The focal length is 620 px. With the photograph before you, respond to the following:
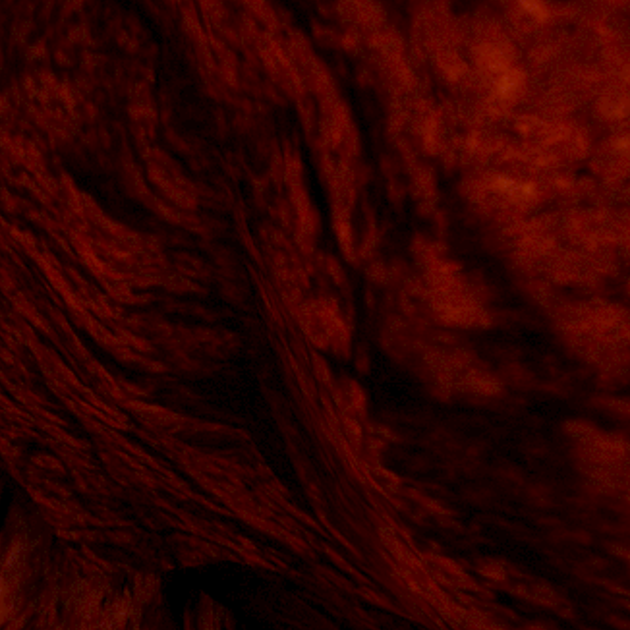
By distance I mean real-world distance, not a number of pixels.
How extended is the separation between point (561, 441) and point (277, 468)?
5.18 ft

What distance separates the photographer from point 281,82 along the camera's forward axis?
143cm

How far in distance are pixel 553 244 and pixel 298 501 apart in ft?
6.12

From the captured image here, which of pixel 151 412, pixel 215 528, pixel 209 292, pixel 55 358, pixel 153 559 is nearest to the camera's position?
pixel 209 292

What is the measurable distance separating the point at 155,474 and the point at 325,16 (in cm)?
278

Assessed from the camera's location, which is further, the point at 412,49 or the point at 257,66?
the point at 257,66

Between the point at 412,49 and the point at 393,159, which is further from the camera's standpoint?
the point at 393,159

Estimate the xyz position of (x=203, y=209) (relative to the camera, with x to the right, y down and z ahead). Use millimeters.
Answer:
(-361, -333, 1924)

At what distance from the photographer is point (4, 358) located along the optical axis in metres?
3.19

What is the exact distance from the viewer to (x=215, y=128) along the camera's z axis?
1688mm

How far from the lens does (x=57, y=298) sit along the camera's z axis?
2.41 metres

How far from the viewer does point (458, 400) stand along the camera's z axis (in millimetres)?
1353

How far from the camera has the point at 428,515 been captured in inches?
62.1

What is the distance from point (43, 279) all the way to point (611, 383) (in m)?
2.04

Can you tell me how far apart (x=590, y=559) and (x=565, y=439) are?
1.15 feet

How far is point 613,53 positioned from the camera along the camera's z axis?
100 centimetres

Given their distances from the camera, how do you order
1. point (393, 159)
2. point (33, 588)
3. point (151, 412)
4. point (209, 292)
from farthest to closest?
1. point (33, 588)
2. point (151, 412)
3. point (209, 292)
4. point (393, 159)

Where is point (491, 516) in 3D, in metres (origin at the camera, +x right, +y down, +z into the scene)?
(0.38, 0.46, 1.50)

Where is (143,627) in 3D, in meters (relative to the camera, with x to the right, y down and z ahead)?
(-1.65, 2.98, 5.70)

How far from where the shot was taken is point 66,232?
7.03ft

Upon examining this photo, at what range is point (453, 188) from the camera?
1180 mm

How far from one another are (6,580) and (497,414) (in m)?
4.87

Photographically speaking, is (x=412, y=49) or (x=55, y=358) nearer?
(x=412, y=49)
